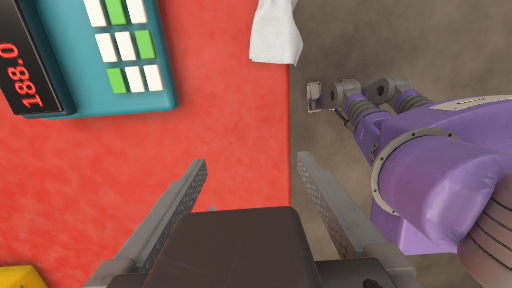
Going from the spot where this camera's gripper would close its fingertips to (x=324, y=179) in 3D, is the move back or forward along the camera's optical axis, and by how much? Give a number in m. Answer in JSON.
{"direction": "back", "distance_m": 0.051}

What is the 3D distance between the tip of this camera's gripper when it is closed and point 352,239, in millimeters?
104

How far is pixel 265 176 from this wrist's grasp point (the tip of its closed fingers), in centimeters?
31.9

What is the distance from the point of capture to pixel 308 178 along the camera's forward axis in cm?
13.0

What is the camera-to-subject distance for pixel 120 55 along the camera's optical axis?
339 mm

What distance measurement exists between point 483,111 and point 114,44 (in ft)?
2.048

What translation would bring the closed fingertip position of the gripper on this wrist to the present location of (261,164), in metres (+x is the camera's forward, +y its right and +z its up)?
(0.300, 0.017, -0.034)

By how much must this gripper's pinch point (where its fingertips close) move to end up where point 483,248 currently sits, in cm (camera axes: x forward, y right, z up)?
(2.5, 23.8, -9.0)

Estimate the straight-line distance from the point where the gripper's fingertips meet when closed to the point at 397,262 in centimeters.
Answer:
11.9

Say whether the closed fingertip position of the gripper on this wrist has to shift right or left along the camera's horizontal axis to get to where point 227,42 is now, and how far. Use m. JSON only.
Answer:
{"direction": "left", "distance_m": 0.053}

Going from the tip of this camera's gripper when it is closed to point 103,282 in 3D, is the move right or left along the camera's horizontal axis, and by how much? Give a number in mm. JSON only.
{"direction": "left", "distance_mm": 47}

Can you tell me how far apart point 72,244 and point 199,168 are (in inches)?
27.29

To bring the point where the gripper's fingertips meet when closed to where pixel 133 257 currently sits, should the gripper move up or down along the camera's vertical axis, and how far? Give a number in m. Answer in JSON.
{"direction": "down", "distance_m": 0.027}

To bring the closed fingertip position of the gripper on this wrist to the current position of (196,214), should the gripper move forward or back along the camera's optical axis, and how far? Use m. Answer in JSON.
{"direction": "back", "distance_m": 0.120}

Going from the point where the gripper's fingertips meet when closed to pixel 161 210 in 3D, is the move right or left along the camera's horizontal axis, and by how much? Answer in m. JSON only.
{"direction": "left", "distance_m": 0.047}

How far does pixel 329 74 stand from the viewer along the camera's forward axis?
3.619ft

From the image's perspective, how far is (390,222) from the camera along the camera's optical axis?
392 millimetres

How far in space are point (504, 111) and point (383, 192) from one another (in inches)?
8.86

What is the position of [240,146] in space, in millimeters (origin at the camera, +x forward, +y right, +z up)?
(450, -37, -6)

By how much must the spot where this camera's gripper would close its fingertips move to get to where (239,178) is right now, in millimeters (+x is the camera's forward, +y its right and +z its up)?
(312, -39, -71)
